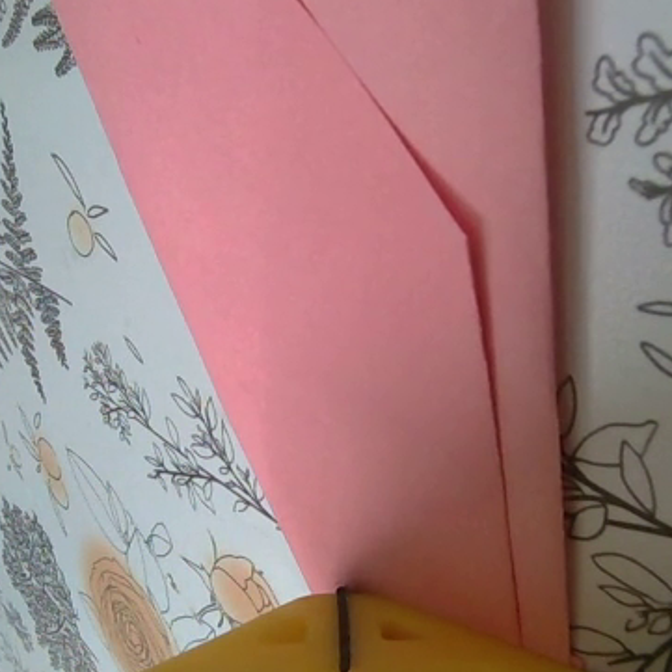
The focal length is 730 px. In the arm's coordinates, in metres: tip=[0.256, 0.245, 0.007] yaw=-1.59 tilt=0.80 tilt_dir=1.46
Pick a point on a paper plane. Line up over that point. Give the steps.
Paper plane: at (334, 241)
Spot straight below the gripper: (358, 620)
Error right in the picture ≈ 0.000 m
Error up in the picture ≈ 0.051 m
Picture right, in the arm's axes = (cos(yaw), sin(yaw)) = (cos(-1.59), sin(-1.59)) = (-0.019, -1.000)
Picture up, in the arm's axes = (-sin(yaw), cos(yaw)) = (1.000, -0.019)
Move = error right * picture right + error up * picture up = 0.000 * (-0.019, -1.000) + 0.051 * (1.000, -0.019) = (0.051, -0.001) m
Target = tip + move = (0.256, 0.245) + (0.051, -0.001) = (0.307, 0.244) m
Length of the move = sqrt(0.051^2 + (-0.001)^2) = 0.051 m
Lined up to begin with (within 0.02 m)? 0.051 >= 0.02, so no
